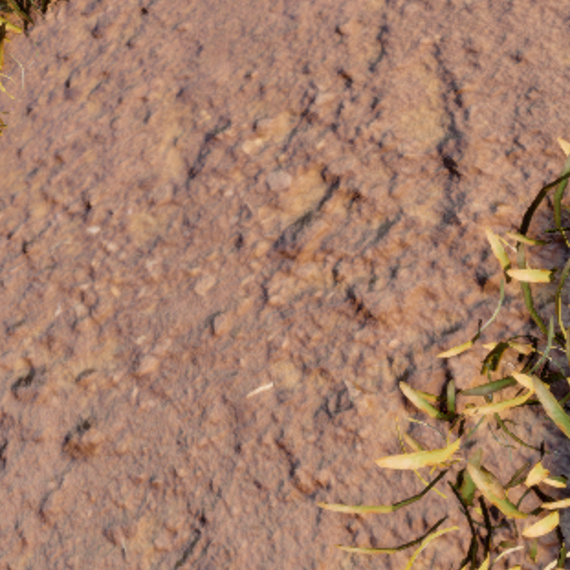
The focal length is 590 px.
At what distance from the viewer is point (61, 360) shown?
4.42 metres

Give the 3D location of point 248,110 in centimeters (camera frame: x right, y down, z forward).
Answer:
(-30, -147, 501)

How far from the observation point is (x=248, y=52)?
211 inches

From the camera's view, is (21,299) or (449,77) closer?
(449,77)

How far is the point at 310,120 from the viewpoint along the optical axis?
4740 millimetres

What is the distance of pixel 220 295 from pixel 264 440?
112cm

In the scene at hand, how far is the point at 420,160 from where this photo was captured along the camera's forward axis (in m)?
4.22

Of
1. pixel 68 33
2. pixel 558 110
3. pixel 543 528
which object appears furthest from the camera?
pixel 68 33

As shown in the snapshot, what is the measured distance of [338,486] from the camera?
3.38 m

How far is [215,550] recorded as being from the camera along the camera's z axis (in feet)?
11.4

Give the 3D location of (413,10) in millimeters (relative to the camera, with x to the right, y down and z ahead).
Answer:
(1095, -2324, 4931)

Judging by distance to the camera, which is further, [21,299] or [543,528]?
[21,299]

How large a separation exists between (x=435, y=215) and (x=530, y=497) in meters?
1.88

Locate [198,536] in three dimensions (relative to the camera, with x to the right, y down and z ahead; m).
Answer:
(-0.51, 1.50, 3.53)

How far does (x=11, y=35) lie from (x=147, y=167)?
3.08 metres

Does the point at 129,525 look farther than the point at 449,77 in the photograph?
No

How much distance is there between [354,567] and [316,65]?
3874mm

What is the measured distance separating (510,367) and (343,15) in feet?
11.4

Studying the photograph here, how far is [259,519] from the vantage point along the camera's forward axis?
345cm

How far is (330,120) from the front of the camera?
4.68m

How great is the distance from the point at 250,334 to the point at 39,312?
1.82m

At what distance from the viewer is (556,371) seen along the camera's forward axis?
10.8 ft

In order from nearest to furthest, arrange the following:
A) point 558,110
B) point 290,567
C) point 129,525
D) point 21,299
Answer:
point 290,567 → point 129,525 → point 558,110 → point 21,299
